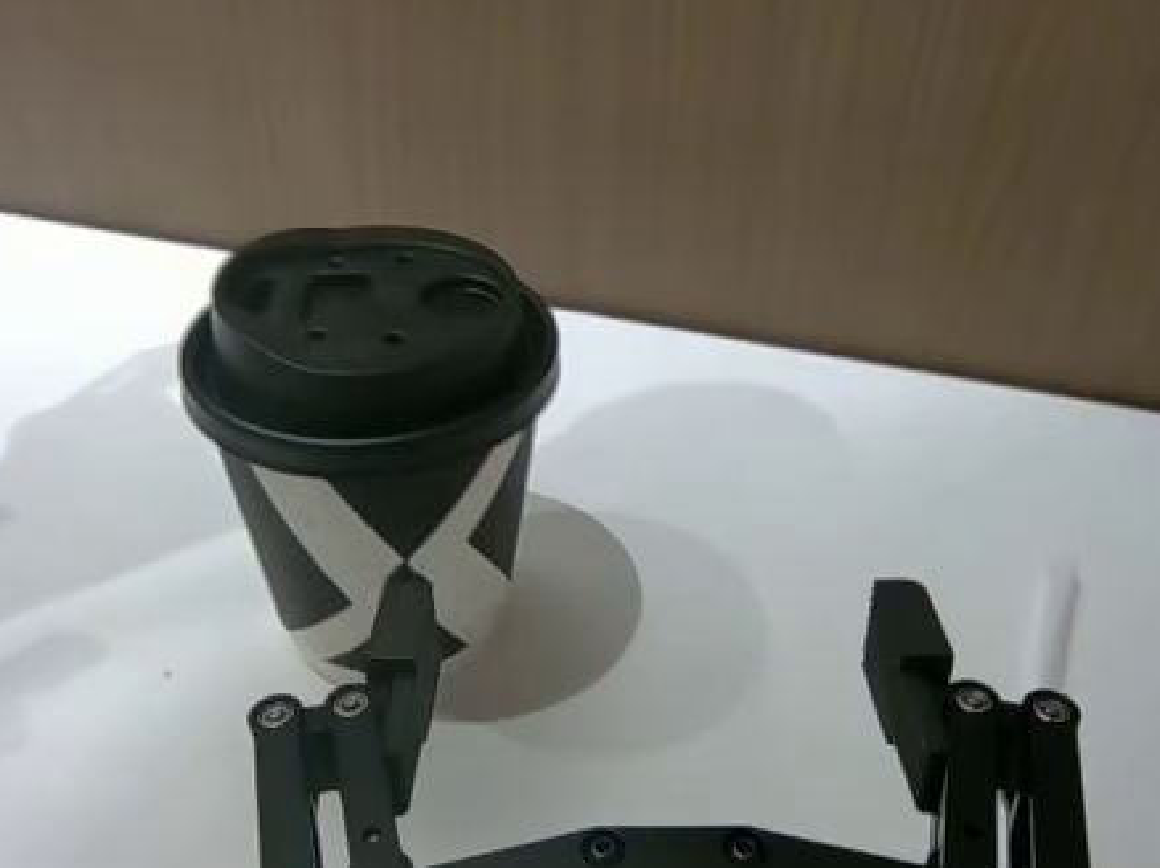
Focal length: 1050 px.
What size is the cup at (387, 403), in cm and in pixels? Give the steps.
Actual span: about 11.6 cm
Edges: (310, 229), (489, 633)
Span in the image = sqrt((489 - 310)^2 + (633 - 229)^2) = 442 px
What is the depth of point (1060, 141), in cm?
34.0
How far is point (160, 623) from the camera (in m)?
0.291
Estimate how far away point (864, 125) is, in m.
0.353
